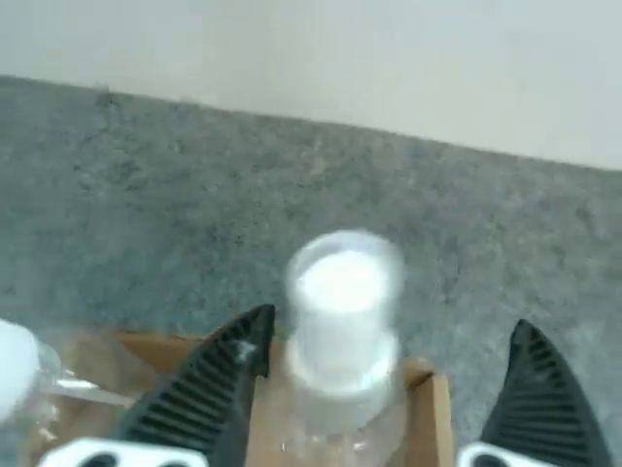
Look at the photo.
What distance separates pixel (211, 160) from the camera? Use centimeters. A rough figure will do.
Answer: 27 centimeters
Can you tell me whether pixel (163, 409) or pixel (42, 431) is closer to the camera?
Answer: pixel (163, 409)
Depth to pixel (520, 113), please. Use centimeters. A rough figure will do.
Answer: 25 centimeters
Which is at less depth: pixel (135, 322) or pixel (83, 22)?
Answer: pixel (135, 322)
How far is pixel (520, 113) located from pixel (163, 409)? Use centimeters. A rough figure will do.
Answer: 24 centimeters
How far is pixel (135, 322) to pixel (83, 22)? Use centimeters. A rough figure will do.
Answer: 18 centimeters
What is the distance between the camera and pixel (523, 269)? Use centimeters. A rough figure will do.
Answer: 23 centimeters
